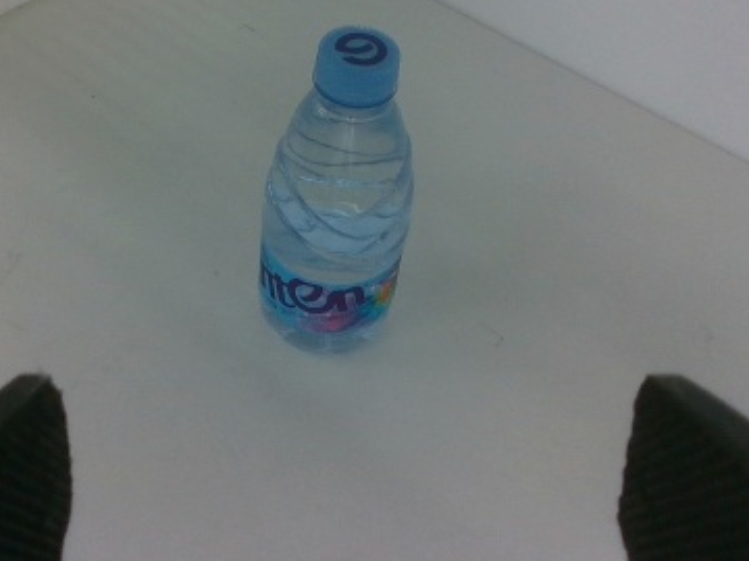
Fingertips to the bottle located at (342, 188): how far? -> 0.245 meters.
